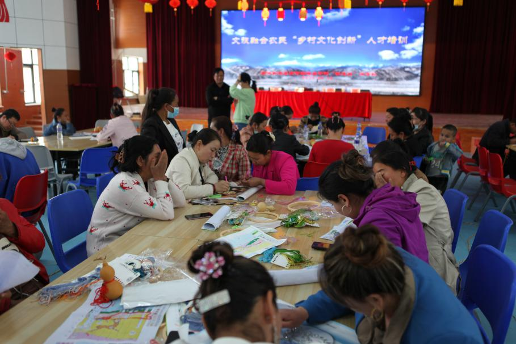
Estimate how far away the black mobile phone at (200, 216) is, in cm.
248.2
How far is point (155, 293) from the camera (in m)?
1.546
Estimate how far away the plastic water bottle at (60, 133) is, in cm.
562.9
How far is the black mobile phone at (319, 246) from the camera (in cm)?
199.8
